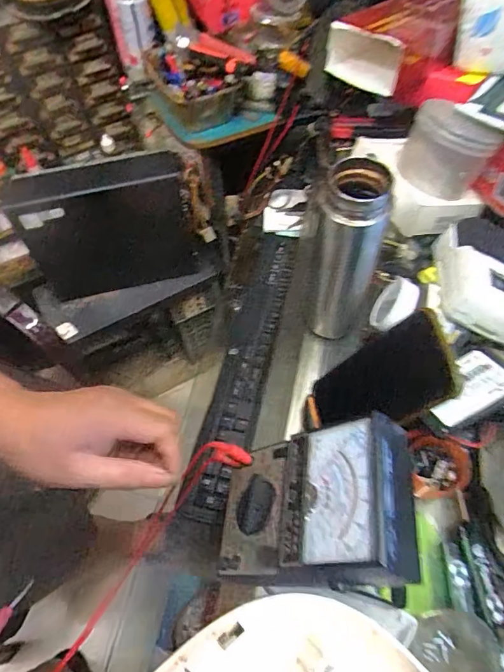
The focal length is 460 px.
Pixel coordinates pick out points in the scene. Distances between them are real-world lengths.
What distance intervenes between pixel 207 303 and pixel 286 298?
0.488m

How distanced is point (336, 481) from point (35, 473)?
0.221m

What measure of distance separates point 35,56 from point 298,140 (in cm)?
50.5

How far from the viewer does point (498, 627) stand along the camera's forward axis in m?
0.387

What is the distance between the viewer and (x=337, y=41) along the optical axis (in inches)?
19.26

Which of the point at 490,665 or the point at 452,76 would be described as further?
the point at 452,76

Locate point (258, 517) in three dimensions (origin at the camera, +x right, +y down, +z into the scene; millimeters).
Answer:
(6, 153, 385)

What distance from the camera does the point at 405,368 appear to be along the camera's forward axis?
0.505 meters

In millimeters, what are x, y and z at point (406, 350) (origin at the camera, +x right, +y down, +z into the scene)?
(168, 16, 497)

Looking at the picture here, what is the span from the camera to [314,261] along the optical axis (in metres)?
0.664

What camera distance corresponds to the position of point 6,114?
2.796ft

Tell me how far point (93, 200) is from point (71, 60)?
0.249m

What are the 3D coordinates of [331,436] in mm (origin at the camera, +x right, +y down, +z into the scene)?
(65, 82, 375)

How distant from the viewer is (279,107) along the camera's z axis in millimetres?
744

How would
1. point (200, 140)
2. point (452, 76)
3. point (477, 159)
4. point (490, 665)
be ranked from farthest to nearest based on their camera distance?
point (200, 140), point (452, 76), point (477, 159), point (490, 665)

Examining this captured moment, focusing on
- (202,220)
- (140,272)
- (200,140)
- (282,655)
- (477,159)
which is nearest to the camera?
(282,655)

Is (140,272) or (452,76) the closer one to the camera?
(452,76)

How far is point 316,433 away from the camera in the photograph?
1.254ft

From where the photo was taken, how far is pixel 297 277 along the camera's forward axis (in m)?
0.687

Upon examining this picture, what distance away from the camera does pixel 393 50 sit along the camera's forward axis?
19.04 inches

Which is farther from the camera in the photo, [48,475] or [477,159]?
[477,159]

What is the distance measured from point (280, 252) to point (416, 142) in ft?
0.986

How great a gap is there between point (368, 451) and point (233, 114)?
665mm
